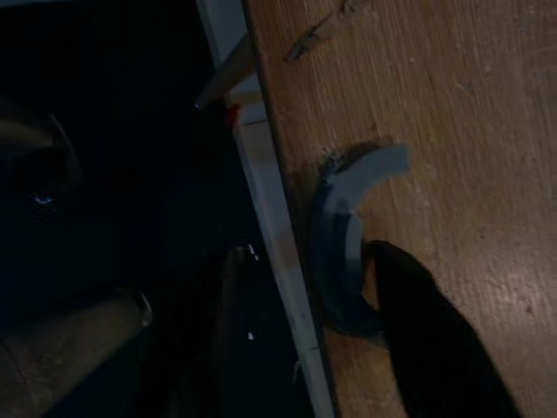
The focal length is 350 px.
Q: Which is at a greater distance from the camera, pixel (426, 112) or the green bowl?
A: Green bowl not visible
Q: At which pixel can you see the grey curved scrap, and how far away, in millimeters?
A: (348, 234), 99 millimeters
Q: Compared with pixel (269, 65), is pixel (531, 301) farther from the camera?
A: Yes
